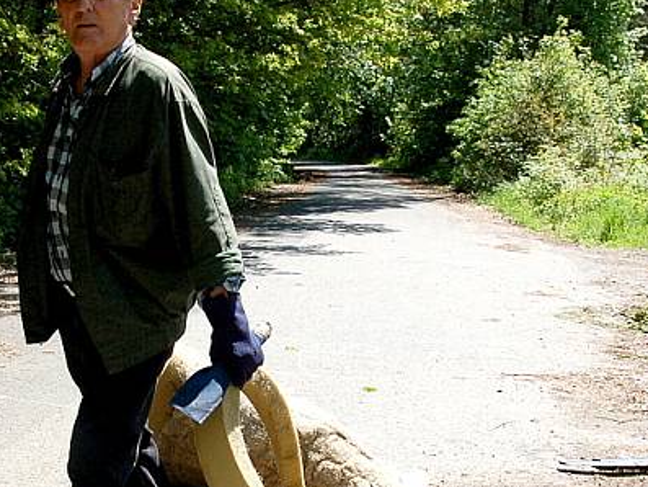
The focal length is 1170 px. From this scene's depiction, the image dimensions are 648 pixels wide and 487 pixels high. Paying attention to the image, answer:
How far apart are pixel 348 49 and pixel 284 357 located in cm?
1925

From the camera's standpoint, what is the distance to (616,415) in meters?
7.13

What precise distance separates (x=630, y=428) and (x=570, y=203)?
1568cm

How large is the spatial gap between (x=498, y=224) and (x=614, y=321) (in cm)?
1144

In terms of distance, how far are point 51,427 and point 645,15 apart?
58515mm

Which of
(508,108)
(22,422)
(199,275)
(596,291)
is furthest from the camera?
(508,108)

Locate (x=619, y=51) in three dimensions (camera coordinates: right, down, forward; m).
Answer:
(10.19, -6.61, 42.03)

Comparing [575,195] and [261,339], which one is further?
[575,195]

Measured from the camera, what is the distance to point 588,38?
40872 millimetres

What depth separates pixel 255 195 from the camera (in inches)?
1158

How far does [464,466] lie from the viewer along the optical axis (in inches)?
230

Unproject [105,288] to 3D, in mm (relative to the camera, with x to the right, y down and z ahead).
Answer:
(-633, 129, 3337)

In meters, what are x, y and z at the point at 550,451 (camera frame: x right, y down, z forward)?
(1.20, 1.10, 6.23)

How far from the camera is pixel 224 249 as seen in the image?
3.38 metres

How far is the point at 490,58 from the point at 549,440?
33306mm

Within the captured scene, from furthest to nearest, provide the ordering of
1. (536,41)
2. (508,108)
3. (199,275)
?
1. (536,41)
2. (508,108)
3. (199,275)

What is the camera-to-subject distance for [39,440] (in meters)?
6.20

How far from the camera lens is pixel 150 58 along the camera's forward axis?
347 cm

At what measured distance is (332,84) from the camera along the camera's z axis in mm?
25783

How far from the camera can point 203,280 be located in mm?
3337

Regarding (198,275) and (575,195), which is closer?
(198,275)

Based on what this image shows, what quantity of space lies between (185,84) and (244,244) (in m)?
14.0

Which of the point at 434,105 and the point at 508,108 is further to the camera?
the point at 434,105
